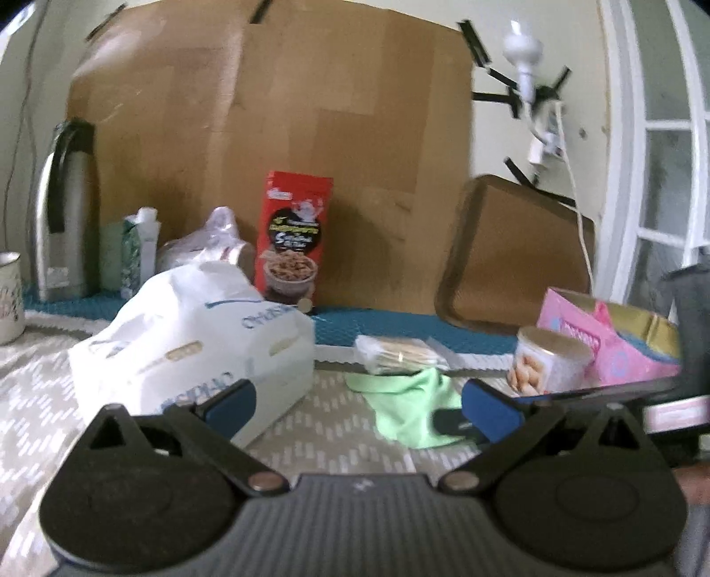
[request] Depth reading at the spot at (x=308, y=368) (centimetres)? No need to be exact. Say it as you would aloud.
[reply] Twenty-three centimetres.
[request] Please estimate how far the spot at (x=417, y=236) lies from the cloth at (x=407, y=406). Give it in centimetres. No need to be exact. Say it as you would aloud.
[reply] Thirty-five centimetres.
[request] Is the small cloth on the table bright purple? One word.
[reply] No
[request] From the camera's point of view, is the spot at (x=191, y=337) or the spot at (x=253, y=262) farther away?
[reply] The spot at (x=253, y=262).
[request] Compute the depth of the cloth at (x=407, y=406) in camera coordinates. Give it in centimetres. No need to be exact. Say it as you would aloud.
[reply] Twenty-three centimetres.
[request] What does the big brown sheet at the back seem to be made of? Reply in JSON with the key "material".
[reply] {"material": "cardboard"}
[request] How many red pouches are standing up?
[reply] One red pouch
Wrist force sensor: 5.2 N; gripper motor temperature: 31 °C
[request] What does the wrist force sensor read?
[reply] The wrist force sensor reads 5.2 N.
